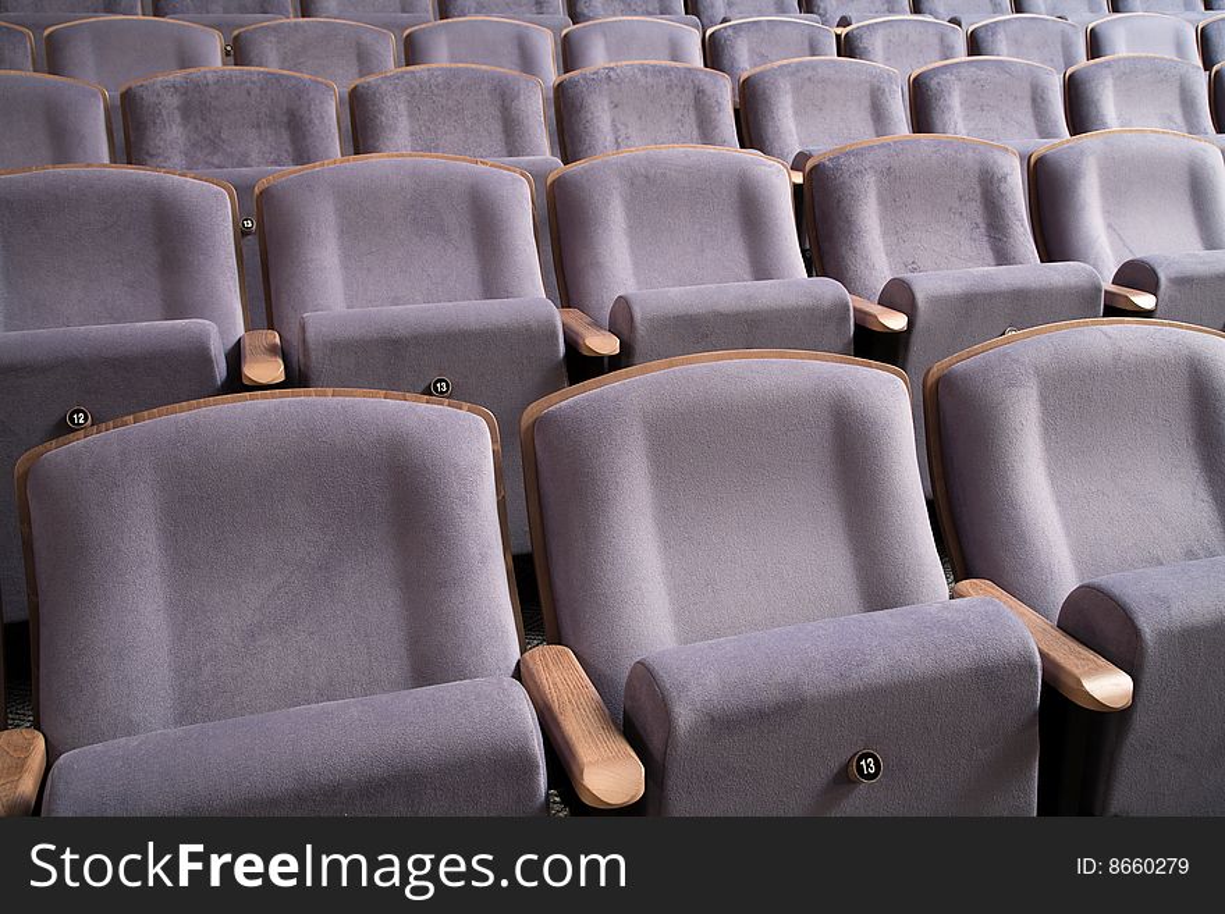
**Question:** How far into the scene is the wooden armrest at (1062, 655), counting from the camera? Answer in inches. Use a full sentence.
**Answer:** Measured from the camera, the wooden armrest at (1062, 655) is 69.1 in away.

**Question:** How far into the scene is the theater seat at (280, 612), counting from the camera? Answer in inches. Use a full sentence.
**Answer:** Measured from the camera, the theater seat at (280, 612) is 71.5 in away.

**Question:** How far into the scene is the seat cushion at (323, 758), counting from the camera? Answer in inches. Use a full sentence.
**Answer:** Measured from the camera, the seat cushion at (323, 758) is 60.2 in away.

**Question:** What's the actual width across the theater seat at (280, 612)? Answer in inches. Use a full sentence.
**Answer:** The theater seat at (280, 612) is approximately 20.2 in in width.

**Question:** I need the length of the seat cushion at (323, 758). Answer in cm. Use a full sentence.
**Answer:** Tip to tip, the seat cushion at (323, 758) measures about 45.2 cm.

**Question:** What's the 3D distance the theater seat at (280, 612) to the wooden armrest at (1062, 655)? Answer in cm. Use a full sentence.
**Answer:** The vector from the theater seat at (280, 612) to the wooden armrest at (1062, 655) has a length of 82.9 cm.

